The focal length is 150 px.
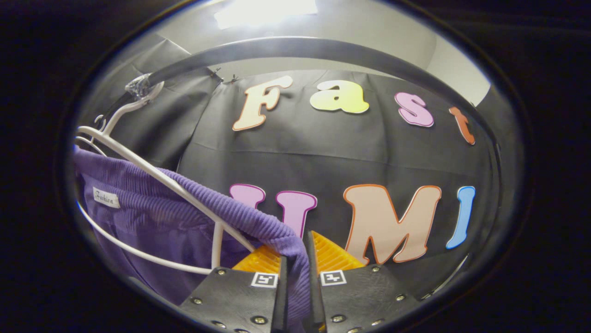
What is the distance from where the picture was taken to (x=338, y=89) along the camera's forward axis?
55.3 cm

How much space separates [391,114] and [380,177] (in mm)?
322

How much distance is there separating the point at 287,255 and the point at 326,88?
0.700 m

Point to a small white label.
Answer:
[105, 197]

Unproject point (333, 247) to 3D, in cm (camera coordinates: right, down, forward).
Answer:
(2.9, 7.1, 10.2)

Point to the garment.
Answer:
(152, 218)

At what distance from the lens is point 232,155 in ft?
1.786

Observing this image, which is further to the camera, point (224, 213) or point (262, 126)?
point (262, 126)

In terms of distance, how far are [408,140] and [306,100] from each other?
452mm

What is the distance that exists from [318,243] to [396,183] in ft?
1.324

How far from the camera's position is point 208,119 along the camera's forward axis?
0.619 metres

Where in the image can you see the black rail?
(300, 46)

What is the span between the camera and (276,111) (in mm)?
570

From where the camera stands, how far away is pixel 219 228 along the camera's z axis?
0.106 metres

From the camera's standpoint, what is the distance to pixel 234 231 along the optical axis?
0.357ft

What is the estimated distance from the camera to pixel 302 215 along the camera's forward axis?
41.3 cm

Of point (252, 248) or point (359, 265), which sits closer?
point (359, 265)

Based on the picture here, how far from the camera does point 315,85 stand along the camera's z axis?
0.588m

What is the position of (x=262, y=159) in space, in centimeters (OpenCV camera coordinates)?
(-12.1, -4.1, 50.5)

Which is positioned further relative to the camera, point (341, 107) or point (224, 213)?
point (341, 107)
